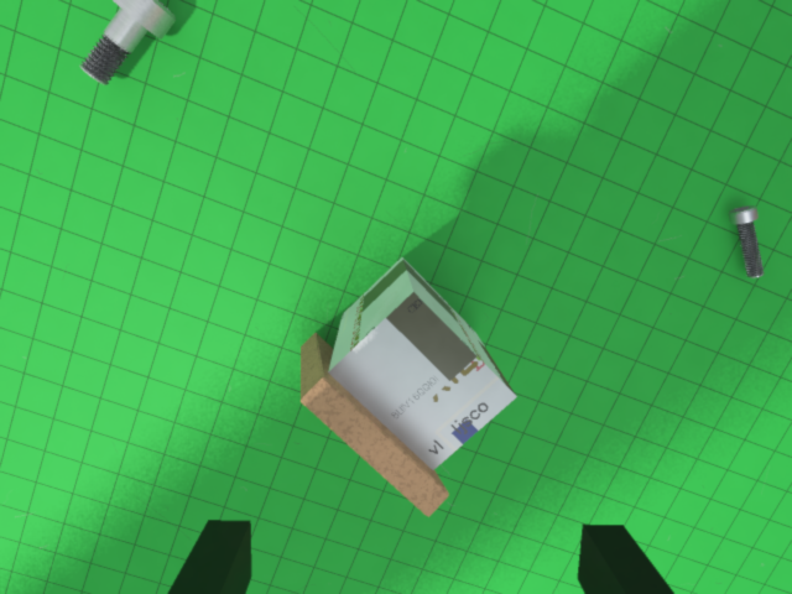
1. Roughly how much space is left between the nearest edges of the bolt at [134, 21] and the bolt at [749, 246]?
214mm
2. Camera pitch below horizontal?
77°
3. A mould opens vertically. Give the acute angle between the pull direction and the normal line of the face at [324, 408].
11°
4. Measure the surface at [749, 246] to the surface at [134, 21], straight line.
235mm
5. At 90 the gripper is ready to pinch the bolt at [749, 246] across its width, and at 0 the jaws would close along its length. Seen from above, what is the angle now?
68°
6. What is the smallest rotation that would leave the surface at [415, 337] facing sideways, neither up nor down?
90°
